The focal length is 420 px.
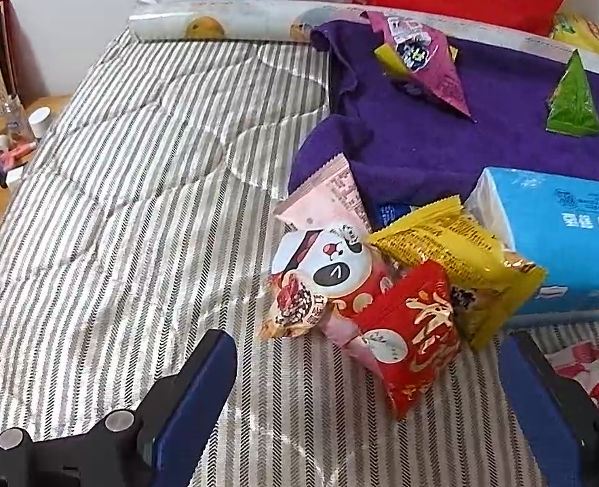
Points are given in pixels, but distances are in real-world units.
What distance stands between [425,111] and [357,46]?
97 mm

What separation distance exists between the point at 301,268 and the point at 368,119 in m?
0.182

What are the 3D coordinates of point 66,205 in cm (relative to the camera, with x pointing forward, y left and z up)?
(27.1, 17.2, 2.6)

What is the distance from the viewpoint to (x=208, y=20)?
36.6 cm

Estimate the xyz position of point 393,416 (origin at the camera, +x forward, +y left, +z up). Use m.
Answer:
(0.198, -0.045, -0.089)

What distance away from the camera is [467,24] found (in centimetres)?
37.0

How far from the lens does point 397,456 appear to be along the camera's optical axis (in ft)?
0.612

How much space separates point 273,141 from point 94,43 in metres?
0.472

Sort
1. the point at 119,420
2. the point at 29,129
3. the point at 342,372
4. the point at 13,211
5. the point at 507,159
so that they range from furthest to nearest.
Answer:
1. the point at 29,129
2. the point at 507,159
3. the point at 13,211
4. the point at 342,372
5. the point at 119,420

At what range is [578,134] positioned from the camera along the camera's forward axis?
0.337 meters

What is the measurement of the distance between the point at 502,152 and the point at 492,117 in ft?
0.160

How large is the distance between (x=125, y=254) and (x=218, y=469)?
0.463 ft

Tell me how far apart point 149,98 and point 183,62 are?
0.201ft

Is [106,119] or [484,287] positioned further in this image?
[106,119]

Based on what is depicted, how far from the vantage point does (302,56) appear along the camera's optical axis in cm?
38.7

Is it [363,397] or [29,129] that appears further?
[29,129]

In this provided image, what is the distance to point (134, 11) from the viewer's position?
36.7 cm

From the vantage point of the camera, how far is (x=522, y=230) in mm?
198

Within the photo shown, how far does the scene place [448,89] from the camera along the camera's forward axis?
31.6 centimetres

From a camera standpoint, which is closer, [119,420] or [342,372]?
[119,420]

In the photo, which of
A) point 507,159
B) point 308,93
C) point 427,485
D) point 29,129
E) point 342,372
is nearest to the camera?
point 427,485

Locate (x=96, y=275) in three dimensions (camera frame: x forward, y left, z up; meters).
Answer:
(0.241, 0.129, -0.020)

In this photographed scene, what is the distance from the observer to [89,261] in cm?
24.6
